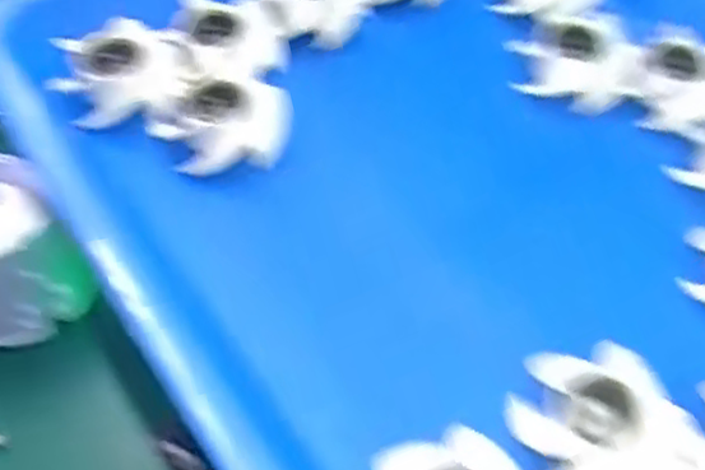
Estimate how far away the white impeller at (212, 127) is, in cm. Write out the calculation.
Edge pixels: (150, 127), (291, 127)
Actual size ≈ 5.0 cm
Apparent size = 291 - 150 = 141 px
Focal length ≈ 880 px
Distance from the camera = focal length * actual size / apparent size = 880 * 5.0 / 141 = 31.2 cm
